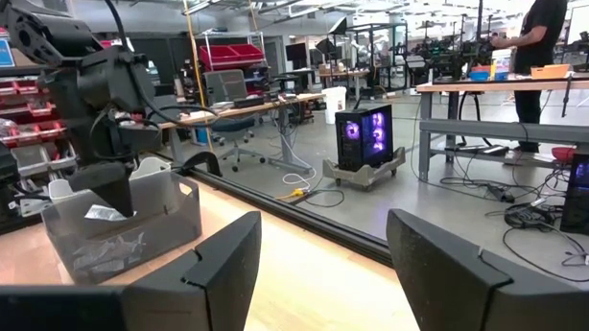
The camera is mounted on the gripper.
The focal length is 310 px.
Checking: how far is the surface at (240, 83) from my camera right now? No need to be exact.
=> 127 in, roughly.
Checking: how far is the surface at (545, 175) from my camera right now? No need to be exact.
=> 96 in, roughly.
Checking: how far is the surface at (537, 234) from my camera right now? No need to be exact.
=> 68 in, roughly.
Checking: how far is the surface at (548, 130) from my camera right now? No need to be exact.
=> 64 in, roughly.
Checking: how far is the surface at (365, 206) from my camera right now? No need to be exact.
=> 89 in, roughly.
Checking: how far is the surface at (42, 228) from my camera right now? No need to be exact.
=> 23 in, roughly.
